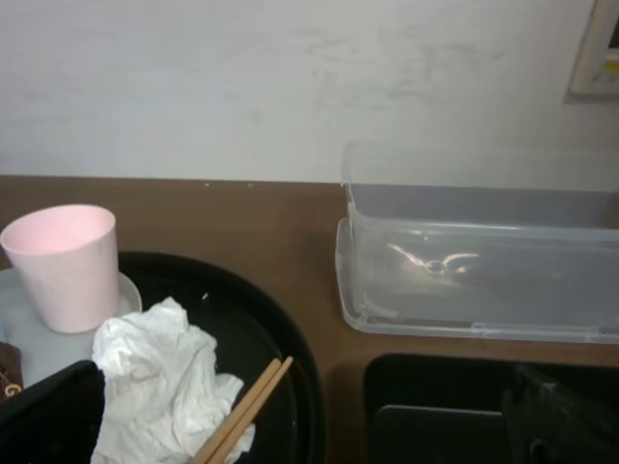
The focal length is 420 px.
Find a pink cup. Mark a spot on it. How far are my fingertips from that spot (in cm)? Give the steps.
Where the fingertips would meet: pixel (299, 384), depth ≈ 9.5 cm
Pink cup: pixel (76, 268), depth ≈ 29.5 cm
Ahead = object depth - fingertip depth = 29.5 - 9.5 = 20.0 cm
Right of the fingertips ≈ -15.9 cm
Down from the fingertips ≈ -0.8 cm
Total distance = √(ahead² + right² + down²) = √(20.0² + (-15.9)² + (-0.8)²) = 25.6 cm
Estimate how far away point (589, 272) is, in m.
0.31
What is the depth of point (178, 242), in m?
0.47
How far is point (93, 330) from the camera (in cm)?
33.6
